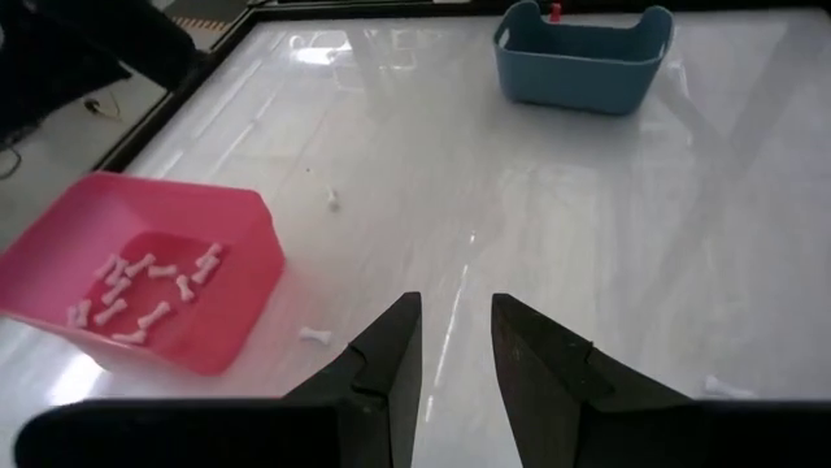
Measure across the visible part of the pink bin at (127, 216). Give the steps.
Actual span ~ 18.9 cm
Opposite edges: (29, 230), (269, 294)
Apparent span = sqrt((269 - 29)**2 + (294 - 230)**2) = 248 px
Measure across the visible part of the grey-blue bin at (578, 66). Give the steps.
Actual span ~ 13.7 cm
Opposite edges: (497, 53), (660, 61)
Apparent span = sqrt((660 - 497)**2 + (61 - 53)**2) = 163 px
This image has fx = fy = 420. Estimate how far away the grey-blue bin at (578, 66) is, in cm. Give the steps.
Depth = focal length * actual span / apparent span = 420 * 13.7 / 163 = 35.3 cm
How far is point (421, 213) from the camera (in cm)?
35.8
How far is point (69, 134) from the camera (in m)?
2.137
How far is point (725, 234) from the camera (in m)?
0.305
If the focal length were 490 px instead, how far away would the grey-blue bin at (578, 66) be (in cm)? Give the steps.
Depth = focal length * actual span / apparent span = 490 * 13.7 / 163 = 41.2 cm
